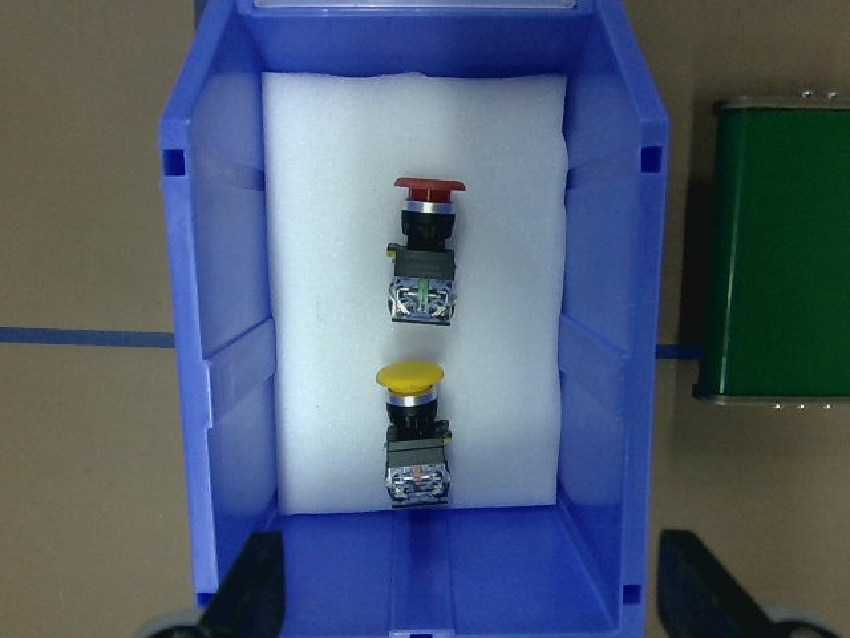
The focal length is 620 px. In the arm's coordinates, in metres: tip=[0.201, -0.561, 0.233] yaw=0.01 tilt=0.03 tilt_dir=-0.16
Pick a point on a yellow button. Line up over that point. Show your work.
Yellow button: at (405, 378)
Where the gripper would land: (442, 376)
Gap right in the picture ≈ -0.022 m
Gap up in the picture ≈ 0.004 m
Picture right, in the arm's axes = (cos(yaw), sin(yaw)) = (cos(0.01), sin(0.01)) = (1.000, 0.010)
Picture up, in the arm's axes = (-sin(yaw), cos(yaw)) = (-0.010, 1.000)
Move = gap right * picture right + gap up * picture up = -0.022 * (1.000, 0.010) + 0.004 * (-0.010, 1.000) = (-0.022, 0.004) m
Target = tip + move = (0.201, -0.561) + (-0.022, 0.004) = (0.179, -0.557) m
Distance to move = sqrt((-0.022)^2 + 0.004^2) = 0.022 m
Lined up to begin with (within 0.02 m)? 0.022 >= 0.02, so no
